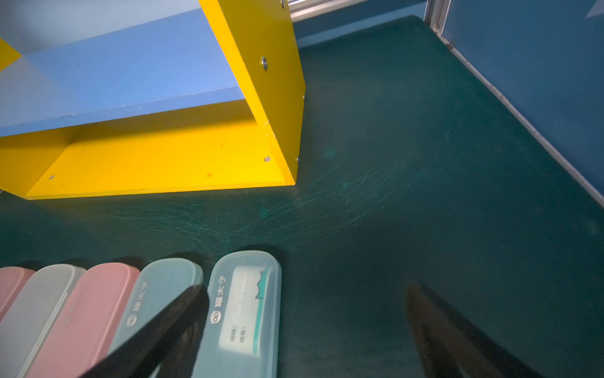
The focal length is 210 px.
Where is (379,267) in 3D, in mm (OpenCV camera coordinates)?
(79, 86, 217)

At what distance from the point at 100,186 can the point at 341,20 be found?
21.55 inches

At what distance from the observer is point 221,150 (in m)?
0.341

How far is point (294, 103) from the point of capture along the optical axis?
11.90 inches

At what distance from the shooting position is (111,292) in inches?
9.57

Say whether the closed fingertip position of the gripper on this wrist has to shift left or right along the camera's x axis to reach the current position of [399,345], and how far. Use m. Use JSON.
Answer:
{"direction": "right", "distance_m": 0.078}

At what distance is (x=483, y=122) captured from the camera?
284mm

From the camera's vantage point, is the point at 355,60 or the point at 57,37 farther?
the point at 57,37

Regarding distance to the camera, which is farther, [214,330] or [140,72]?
[140,72]

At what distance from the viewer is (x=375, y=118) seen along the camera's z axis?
0.321 m

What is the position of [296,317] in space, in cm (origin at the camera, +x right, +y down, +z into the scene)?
(-0.5, 13.0, 21.0)

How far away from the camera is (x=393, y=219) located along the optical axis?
9.44 inches

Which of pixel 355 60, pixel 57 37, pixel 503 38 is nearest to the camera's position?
pixel 503 38

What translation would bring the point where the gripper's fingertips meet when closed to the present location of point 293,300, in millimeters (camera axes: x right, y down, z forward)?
(-14, 68, 123)

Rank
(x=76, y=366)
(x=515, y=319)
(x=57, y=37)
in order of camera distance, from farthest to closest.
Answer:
(x=57, y=37), (x=76, y=366), (x=515, y=319)

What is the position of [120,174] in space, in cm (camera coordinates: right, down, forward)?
(-31.2, -0.4, 36.2)

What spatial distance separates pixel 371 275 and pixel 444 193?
125 mm

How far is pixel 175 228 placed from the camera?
0.289 metres

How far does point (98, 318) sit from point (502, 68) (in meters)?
0.598

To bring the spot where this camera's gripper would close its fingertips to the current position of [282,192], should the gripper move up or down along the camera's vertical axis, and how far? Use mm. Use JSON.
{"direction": "up", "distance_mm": 31}

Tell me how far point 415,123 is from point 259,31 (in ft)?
0.770

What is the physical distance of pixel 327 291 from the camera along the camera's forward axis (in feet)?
0.706

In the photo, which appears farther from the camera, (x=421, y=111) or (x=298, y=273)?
(x=421, y=111)

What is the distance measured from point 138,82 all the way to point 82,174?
0.956 feet

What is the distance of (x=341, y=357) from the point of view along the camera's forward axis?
0.186m

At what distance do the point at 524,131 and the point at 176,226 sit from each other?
1.542ft

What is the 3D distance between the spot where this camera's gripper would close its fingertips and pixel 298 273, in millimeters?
143
